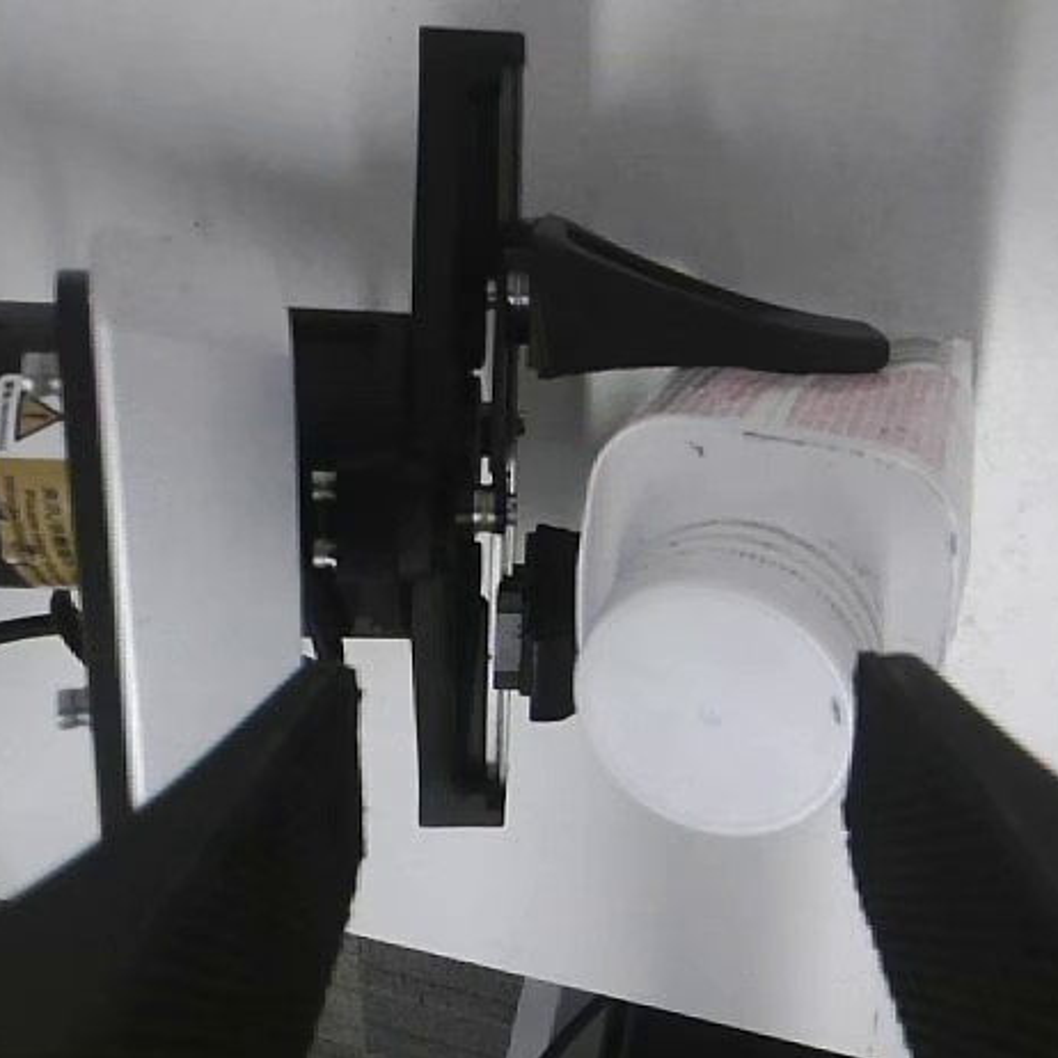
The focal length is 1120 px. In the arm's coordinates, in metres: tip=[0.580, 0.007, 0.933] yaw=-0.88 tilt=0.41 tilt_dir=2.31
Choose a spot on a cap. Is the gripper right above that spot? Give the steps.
Cap: pixel (708, 699)
Where the gripper would land: (689, 616)
Offset right in the picture: about 0.004 m
Offset up in the picture: about -0.011 m
Picture right, in the arm's axes = (cos(yaw), sin(yaw)) = (cos(-0.88), sin(-0.88)) = (0.637, -0.771)
Picture up, in the arm's axes = (-sin(yaw), cos(yaw)) = (0.771, 0.637)
Move = offset right * picture right + offset up * picture up = 0.004 * (0.637, -0.771) + (-0.011) * (0.771, 0.637) = (-0.006, -0.010) m
Goal = tip + move = (0.580, 0.007) + (-0.006, -0.010) = (0.574, -0.003) m
Distance to move = sqrt((-0.006)^2 + (-0.010)^2) = 0.012 m
Lined up (within 0.02 m)? 0.012 < 0.02, so yes
